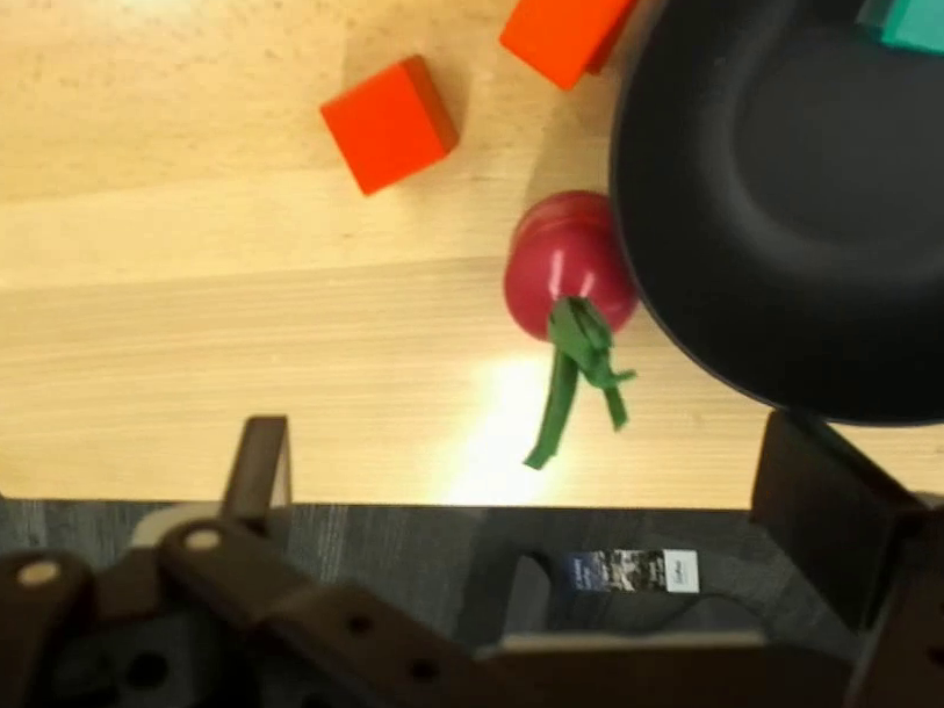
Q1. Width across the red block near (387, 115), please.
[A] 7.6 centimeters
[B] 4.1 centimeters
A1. B

